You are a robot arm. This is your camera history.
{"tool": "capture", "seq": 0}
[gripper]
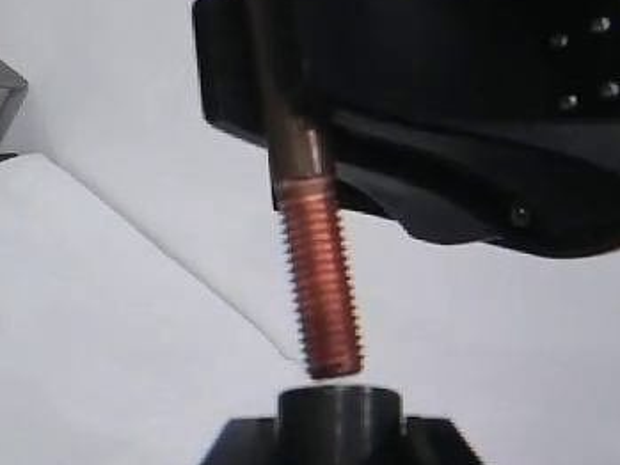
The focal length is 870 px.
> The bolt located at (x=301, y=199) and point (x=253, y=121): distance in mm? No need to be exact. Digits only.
22
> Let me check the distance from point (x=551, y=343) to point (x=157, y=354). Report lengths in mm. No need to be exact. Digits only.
324
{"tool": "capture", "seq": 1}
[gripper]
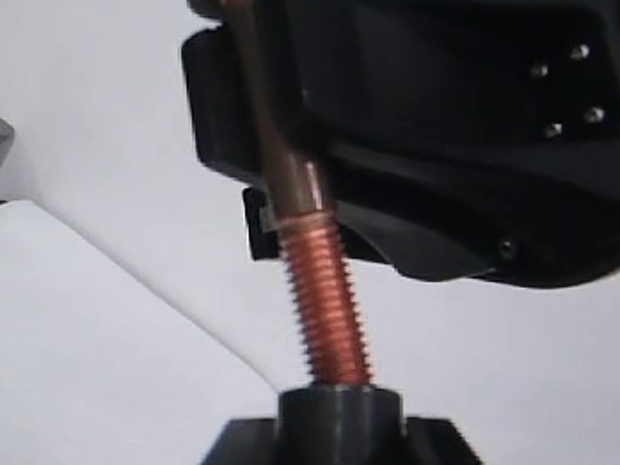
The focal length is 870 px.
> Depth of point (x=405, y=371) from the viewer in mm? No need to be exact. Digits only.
774
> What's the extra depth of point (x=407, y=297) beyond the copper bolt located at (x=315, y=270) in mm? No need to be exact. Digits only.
643
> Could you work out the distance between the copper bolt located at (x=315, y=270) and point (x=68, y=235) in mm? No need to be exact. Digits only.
787
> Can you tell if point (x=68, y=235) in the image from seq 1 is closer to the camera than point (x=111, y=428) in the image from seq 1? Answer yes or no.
no
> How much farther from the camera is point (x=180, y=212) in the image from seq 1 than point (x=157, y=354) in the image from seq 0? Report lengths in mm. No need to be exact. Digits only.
151
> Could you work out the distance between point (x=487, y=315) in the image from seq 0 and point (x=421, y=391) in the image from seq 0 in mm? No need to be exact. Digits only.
93
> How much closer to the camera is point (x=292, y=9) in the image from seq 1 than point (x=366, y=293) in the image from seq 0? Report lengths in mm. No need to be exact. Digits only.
659
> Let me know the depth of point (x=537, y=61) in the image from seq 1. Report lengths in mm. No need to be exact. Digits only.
151
